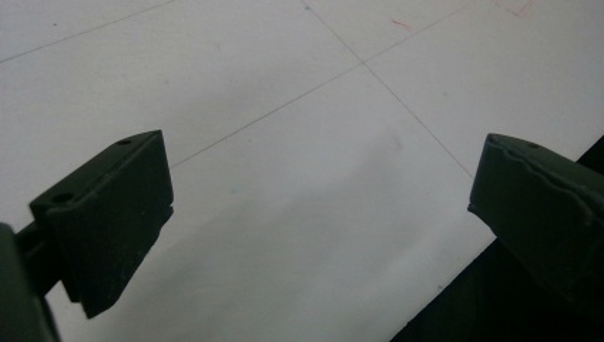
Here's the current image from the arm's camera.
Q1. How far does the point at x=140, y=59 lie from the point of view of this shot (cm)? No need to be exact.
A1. about 15 cm

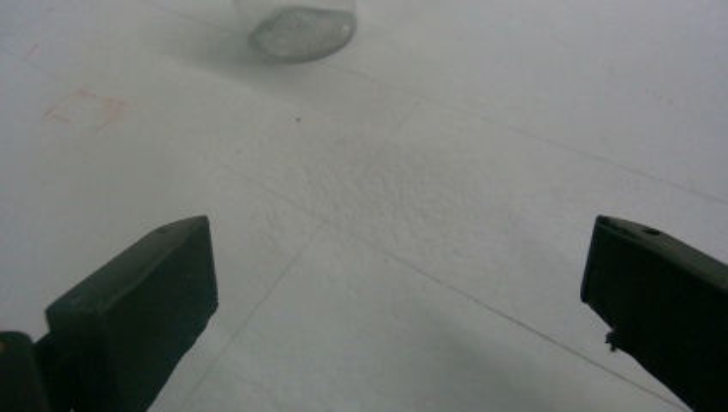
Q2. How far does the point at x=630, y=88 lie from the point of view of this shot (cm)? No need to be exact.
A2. about 20 cm

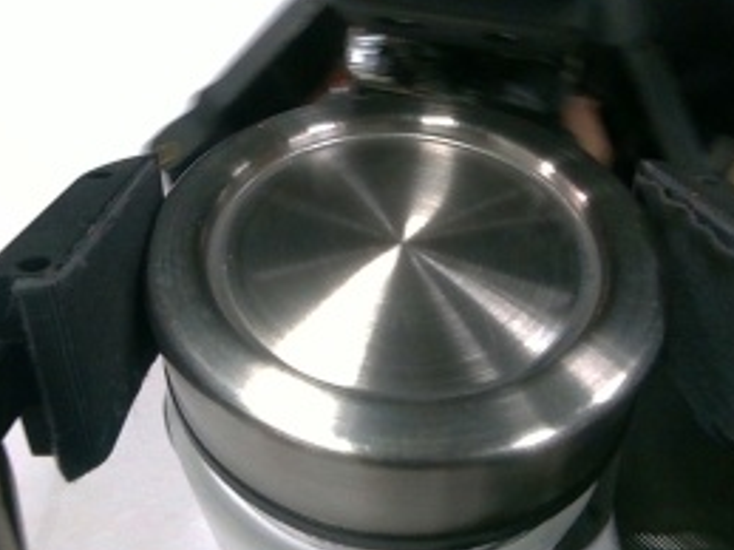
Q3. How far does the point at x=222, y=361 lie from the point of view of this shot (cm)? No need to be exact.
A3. about 7 cm

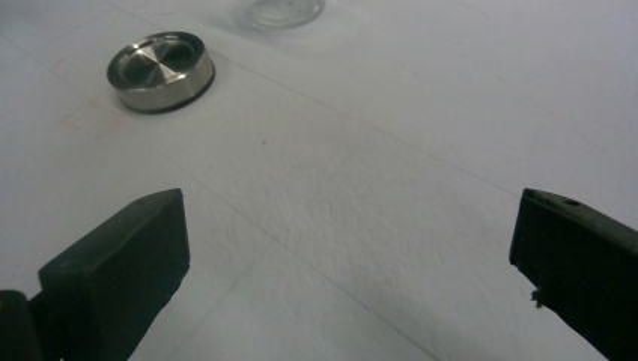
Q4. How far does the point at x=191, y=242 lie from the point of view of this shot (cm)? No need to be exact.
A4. about 17 cm

